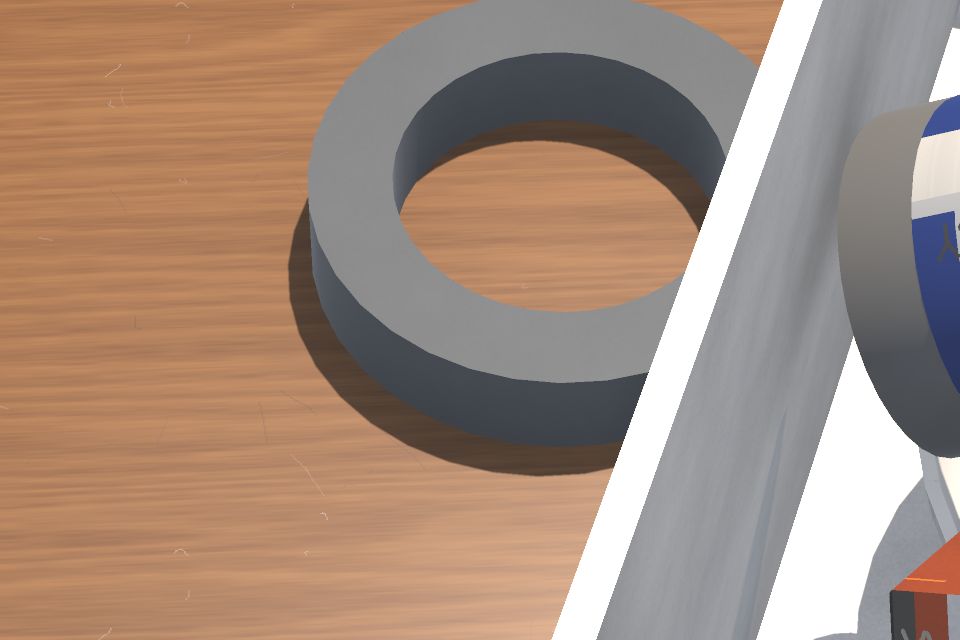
**How far does the camera sit from the surface at (x=898, y=276)? A rough figure will do.**
I'd estimate 59cm.

**For the surface at (x=70, y=638) and the surface at (x=856, y=238), which is farther from the camera?**
My answer is the surface at (x=70, y=638).

**Work out how far the surface at (x=718, y=621) is from the camera's viewpoint. A rough figure will do.**
62cm or so.

